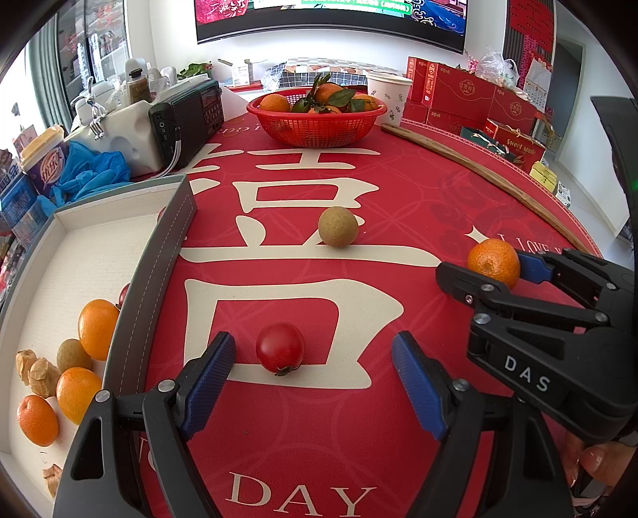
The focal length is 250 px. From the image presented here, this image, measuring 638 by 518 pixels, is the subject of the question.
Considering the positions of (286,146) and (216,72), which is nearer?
(286,146)

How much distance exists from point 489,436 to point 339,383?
94 mm

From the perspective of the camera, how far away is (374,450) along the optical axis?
0.089m

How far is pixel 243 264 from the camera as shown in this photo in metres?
0.155

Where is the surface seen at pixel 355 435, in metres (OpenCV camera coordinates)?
(0.020, 0.076, 0.094)

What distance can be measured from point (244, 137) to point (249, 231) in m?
0.203

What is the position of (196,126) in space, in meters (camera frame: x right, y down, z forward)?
(-0.147, -0.186, 0.246)

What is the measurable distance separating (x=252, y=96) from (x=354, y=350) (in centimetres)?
166.4

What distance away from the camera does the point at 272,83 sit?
113.9 cm

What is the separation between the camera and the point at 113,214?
18.2 cm

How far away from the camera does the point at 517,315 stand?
7.6 cm

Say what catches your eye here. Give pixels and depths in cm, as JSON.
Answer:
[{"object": "brown kiwi", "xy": [338, 227], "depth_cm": 14.9}, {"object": "red tablecloth", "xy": [398, 207], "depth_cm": 19.2}, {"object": "red tomato", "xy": [280, 348], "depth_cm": 10.0}]

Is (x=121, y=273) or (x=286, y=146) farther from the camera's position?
(x=286, y=146)

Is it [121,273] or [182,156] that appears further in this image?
[182,156]

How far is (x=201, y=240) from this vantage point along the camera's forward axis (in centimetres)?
16.9

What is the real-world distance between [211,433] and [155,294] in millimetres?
86

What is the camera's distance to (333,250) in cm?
16.2

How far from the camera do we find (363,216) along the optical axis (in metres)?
0.183
